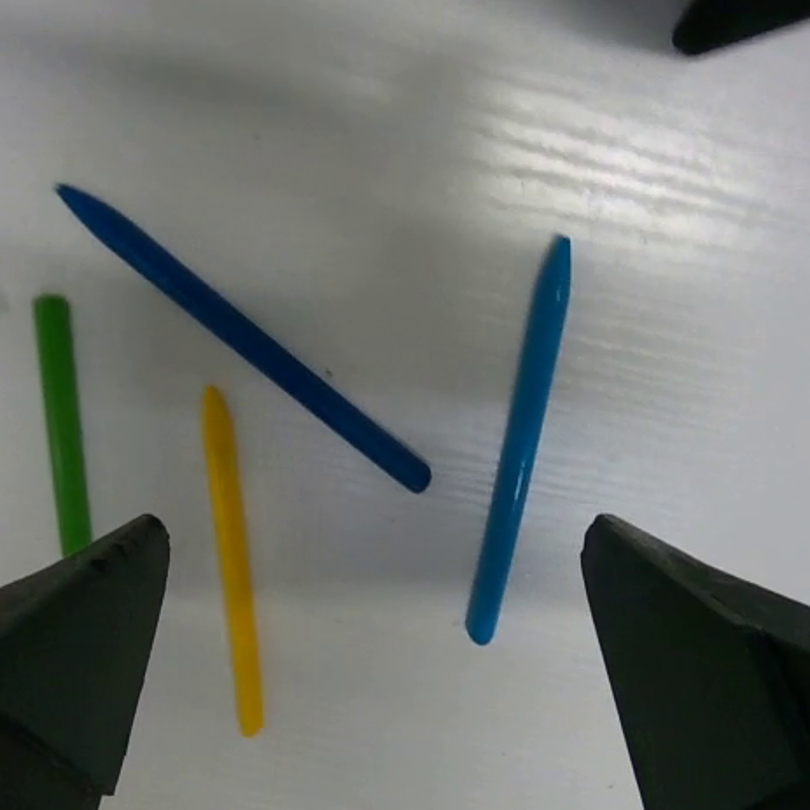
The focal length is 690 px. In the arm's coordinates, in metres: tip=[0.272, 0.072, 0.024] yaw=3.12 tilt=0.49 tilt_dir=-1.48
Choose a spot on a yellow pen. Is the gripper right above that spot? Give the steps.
Yellow pen: at (221, 445)
Spot straight below the gripper: (383, 460)
Error right in the image ≈ -0.044 m
Error up in the image ≈ 0.004 m
Image right, in the arm's axes = (cos(yaw), sin(yaw)) = (cos(3.12), sin(3.12)) = (-1.000, 0.022)
Image up, in the arm's axes = (-sin(yaw), cos(yaw)) = (-0.022, -1.000)
Move = error right * image right + error up * image up = -0.044 * (-1.000, 0.022) + 0.004 * (-0.022, -1.000) = (0.044, -0.005) m
Target = tip + move = (0.272, 0.072) + (0.044, -0.005) = (0.316, 0.067) m
Length of the move = sqrt(0.044^2 + (-0.005)^2) = 0.044 m
Lined up (within 0.02 m)? 0.044 >= 0.02, so no
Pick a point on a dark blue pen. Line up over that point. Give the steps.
Dark blue pen: at (112, 228)
Spot straight below the gripper: (383, 460)
Error right in the image ≈ -0.065 m
Error up in the image ≈ 0.062 m
Image right, in the arm's axes = (cos(yaw), sin(yaw)) = (cos(3.12), sin(3.12)) = (-1.000, 0.022)
Image up, in the arm's axes = (-sin(yaw), cos(yaw)) = (-0.022, -1.000)
Move = error right * image right + error up * image up = -0.065 * (-1.000, 0.022) + 0.062 * (-0.022, -1.000) = (0.064, -0.063) m
Target = tip + move = (0.272, 0.072) + (0.064, -0.063) = (0.336, 0.009) m
Length of the move = sqrt(0.064^2 + (-0.063)^2) = 0.090 m
Lined up before moving (within 0.02 m)? 0.090 >= 0.02, so no
